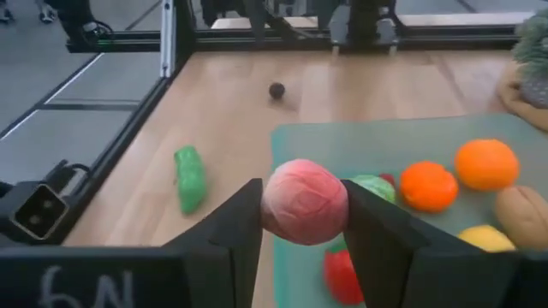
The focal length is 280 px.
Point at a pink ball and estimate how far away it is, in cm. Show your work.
Position in the image: (304, 202)
Opposite edges: (304, 159), (304, 245)
Apparent size = 245 - 159 = 86 px
Physical size ≈ 2.8 cm
Depth = focal length * physical size / apparent size = 280 * 2.8 / 86 = 9.1 cm
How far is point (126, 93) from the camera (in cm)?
208.4
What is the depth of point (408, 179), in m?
0.280
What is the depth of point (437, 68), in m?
0.482
